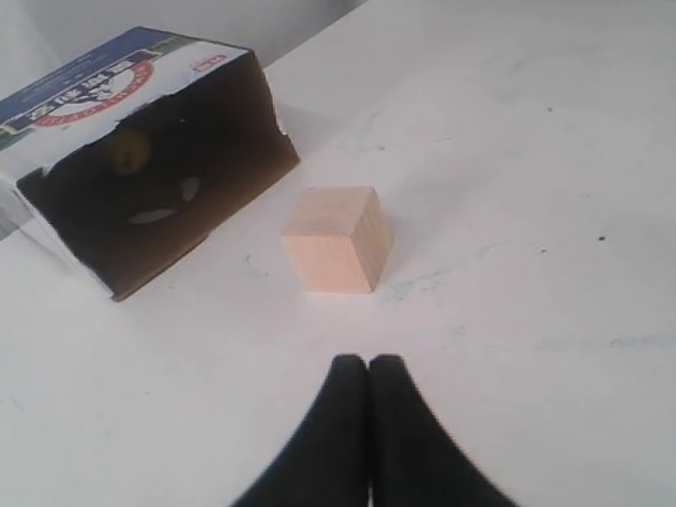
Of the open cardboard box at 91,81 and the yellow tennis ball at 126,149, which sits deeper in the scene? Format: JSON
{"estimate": "open cardboard box"}
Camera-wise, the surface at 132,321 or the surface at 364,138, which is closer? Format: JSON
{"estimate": "surface at 132,321"}
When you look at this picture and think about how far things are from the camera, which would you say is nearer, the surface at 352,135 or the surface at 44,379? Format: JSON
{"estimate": "surface at 44,379"}
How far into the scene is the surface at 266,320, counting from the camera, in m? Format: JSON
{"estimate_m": 0.49}
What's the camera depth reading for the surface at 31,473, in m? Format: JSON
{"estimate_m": 0.45}
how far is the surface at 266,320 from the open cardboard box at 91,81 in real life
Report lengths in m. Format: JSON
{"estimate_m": 0.32}
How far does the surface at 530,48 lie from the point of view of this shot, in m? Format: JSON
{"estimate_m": 0.72}
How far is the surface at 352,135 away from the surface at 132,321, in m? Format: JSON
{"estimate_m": 0.30}
